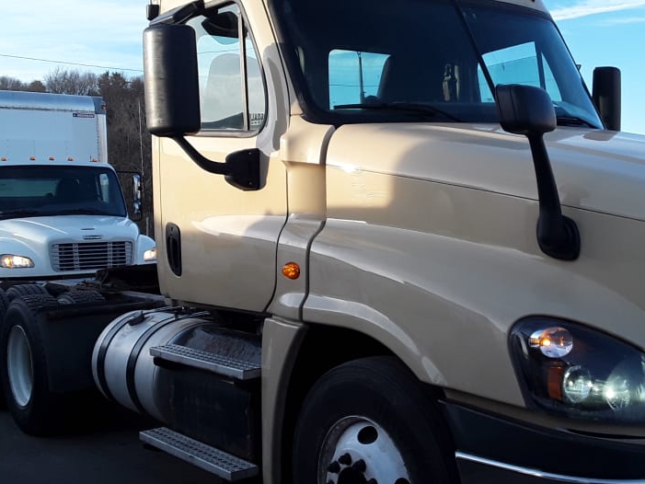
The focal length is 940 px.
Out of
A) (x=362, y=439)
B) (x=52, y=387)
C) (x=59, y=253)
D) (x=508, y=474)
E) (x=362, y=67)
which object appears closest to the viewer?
(x=508, y=474)

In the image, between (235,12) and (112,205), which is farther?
(112,205)

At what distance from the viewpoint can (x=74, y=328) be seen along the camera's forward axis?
667cm

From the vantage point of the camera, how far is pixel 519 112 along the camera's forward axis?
3024 millimetres

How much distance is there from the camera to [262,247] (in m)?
4.31

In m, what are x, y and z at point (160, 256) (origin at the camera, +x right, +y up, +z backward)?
(-0.89, -0.08, -5.28)

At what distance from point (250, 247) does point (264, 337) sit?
0.46m

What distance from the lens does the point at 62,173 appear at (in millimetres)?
13723

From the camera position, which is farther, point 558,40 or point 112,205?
point 112,205

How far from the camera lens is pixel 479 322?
10.2 feet

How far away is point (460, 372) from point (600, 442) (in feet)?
1.72

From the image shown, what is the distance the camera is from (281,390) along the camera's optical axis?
405 cm

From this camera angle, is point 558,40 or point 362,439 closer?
point 362,439

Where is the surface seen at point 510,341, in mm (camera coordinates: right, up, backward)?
(602, -320, -2985)

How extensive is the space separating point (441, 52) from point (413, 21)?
21 centimetres

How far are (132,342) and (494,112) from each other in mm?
2701

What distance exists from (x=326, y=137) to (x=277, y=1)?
0.75 meters

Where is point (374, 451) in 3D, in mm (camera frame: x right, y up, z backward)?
(197, -794, -3570)

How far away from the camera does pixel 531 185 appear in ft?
10.7

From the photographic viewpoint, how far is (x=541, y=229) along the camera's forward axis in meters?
3.11

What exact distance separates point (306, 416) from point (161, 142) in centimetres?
206

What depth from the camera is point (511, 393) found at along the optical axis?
2.98 meters

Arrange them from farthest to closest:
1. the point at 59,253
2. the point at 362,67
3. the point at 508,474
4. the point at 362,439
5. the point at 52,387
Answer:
the point at 59,253 > the point at 52,387 > the point at 362,67 > the point at 362,439 > the point at 508,474
